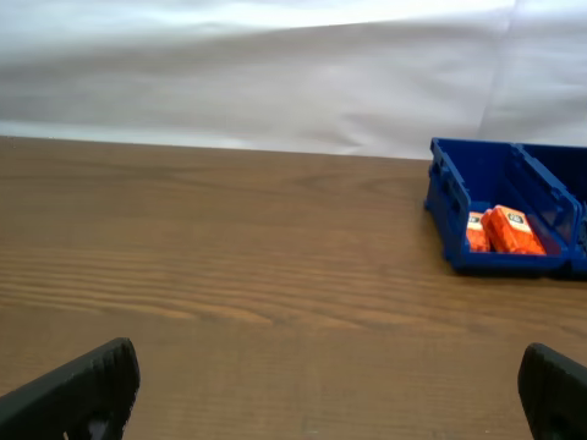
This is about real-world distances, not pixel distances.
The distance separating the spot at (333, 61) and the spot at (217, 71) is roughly 162 millimeters.
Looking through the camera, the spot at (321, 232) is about 429 millimeters away.
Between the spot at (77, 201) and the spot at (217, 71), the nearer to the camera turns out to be the spot at (77, 201).
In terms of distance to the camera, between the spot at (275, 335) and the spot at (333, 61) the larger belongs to the spot at (333, 61).
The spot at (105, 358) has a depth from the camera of 91 millimeters.
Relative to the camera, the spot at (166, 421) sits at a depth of 253 millimeters.
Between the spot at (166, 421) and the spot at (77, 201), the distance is 325 millimeters.
